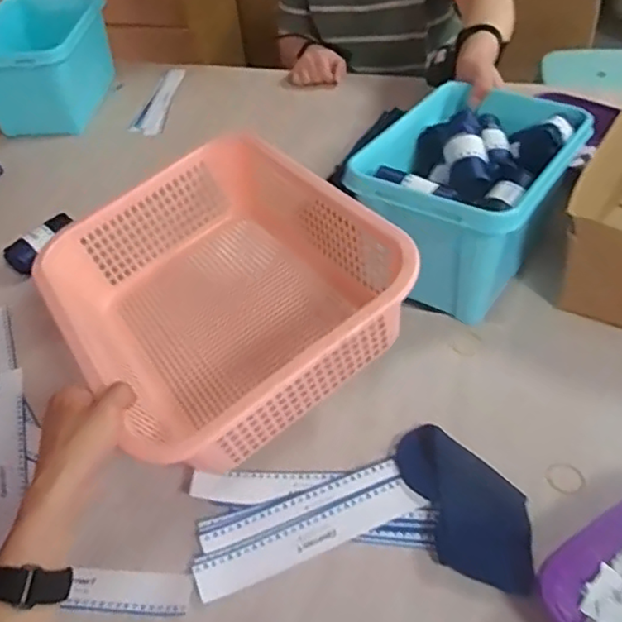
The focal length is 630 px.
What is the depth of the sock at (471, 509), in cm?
56.3
